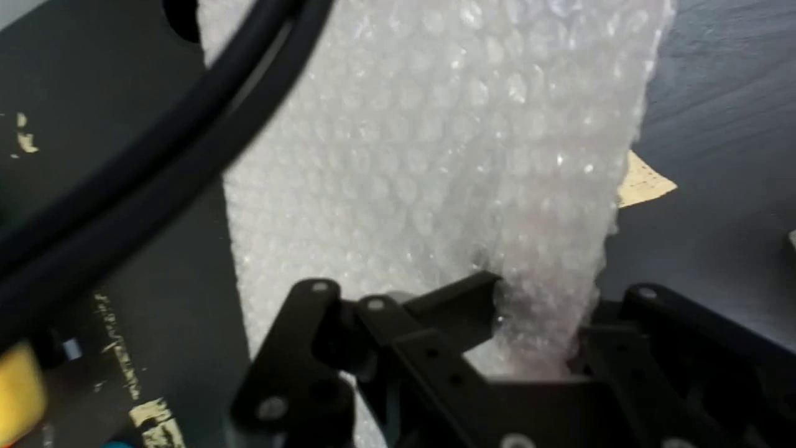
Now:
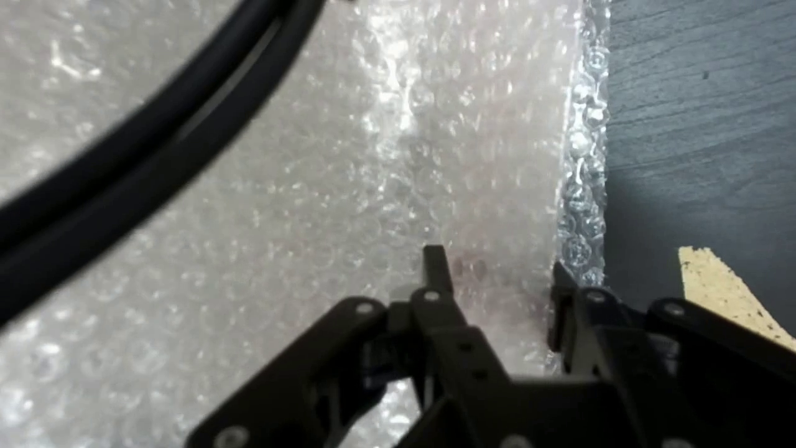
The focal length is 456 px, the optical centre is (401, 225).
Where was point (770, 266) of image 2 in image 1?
[641, 140]
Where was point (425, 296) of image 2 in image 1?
on the gripper
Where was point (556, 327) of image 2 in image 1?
on the gripper
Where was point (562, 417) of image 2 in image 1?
on the gripper
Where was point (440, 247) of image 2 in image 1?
moved
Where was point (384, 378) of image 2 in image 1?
on the gripper
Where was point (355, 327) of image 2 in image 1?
on the gripper
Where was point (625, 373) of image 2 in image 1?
on the gripper
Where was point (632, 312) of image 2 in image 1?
on the gripper
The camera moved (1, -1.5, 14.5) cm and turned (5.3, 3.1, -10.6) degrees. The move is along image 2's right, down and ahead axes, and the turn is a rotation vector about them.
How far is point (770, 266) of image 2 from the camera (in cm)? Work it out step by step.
Match in image 1: (641, 140)
Lens distortion: small
Corrected for the turn = (641, 140) rotated by (-5.3, -3.1, 10.6) degrees = (616, 226)
Disparity in x = 616 - 770 = -154 px
Pixels from centre = 616 - 401 = 215 px
Depth = (focal length × move right - pixels from centre × move ahead) / disparity = (456 × 1 - 215 × 14.5) / (-154) = (456 - 3117.5) / (-154) = -2661.5 / (-154) = 17.3 cm
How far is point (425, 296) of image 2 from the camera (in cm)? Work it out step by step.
Match in image 1: it moves with the camera, so can't triangulate
Estimated depth ≈ 12.7 cm
